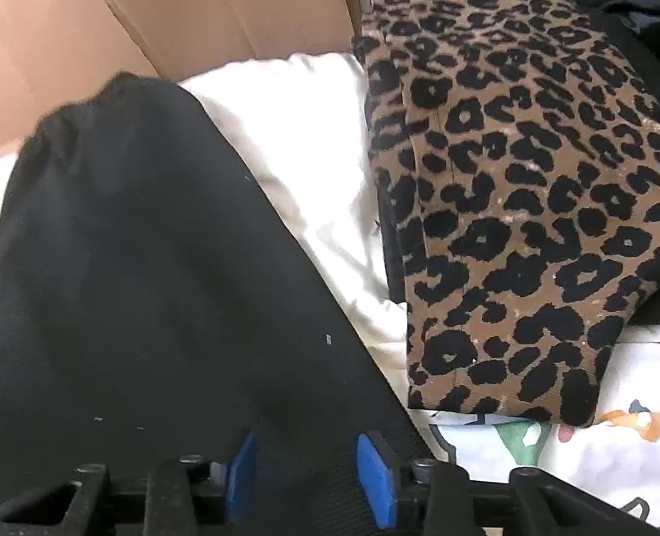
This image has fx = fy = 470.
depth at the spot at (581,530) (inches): 2
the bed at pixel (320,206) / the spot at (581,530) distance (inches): 11
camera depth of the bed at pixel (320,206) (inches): 12
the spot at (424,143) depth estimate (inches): 9
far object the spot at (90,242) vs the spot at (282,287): spot at (90,242)
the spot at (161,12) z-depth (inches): 16
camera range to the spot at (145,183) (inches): 13
